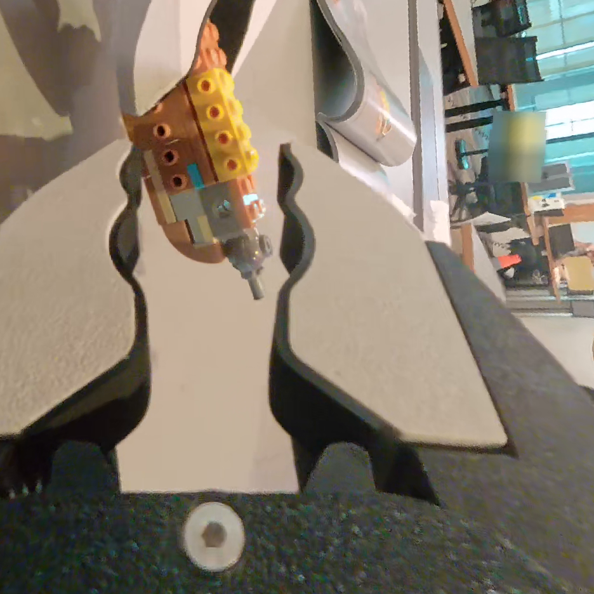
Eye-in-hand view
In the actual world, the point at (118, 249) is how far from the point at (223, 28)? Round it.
roughly 10 cm

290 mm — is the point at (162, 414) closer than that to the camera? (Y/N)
Y

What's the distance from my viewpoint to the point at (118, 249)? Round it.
roughly 9 cm

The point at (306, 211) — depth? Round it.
roughly 10 cm

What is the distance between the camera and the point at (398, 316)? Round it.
roughly 9 cm

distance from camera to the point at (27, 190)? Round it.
roughly 14 cm

